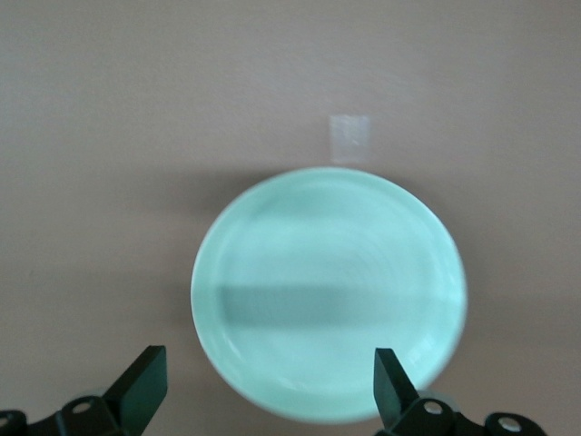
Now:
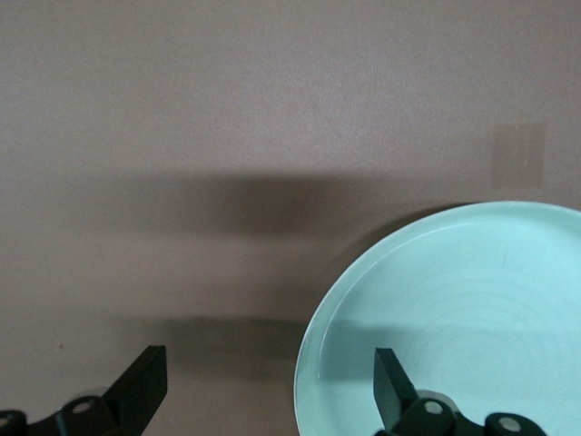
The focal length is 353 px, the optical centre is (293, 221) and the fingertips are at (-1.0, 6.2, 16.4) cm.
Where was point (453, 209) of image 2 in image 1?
[293, 171]
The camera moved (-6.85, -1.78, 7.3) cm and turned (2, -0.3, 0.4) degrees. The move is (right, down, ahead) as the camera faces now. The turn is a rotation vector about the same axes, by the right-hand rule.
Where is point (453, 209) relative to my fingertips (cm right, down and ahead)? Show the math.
Same point in image 1: (293, 171)
Lens distortion: small
With the camera's turn undone = (293, 171) rotated by (-2, 0.3, -0.4) degrees = (295, 184)
Disparity in x = 295 - 453 = -158 px
Pixels from centre = 295 - 293 = 2 px
Depth = (focal length · move right - pixels from centre · move ahead) / disparity = (353 · (-6.85) - 2 · 7.3) / (-158) = (-2418.05 - 14.6) / (-158) = -2432.65 / (-158) = 15.4 cm
Right of the camera = (x - centre x) · depth / focal length = (453 - 293) · 15.4 / 353 = 7.0 cm
Down from the camera = (y - centre y) · depth / focal length = (209 - 221) · 15.4 / 353 = -0.5 cm
Offset = (right, down, depth) - fingertips = (7.0, -0.5, 15.4) - (-1.0, 6.2, 16.4) = (8.0, -6.7, -1.0) cm
Would closing now pinch that exact spot? no
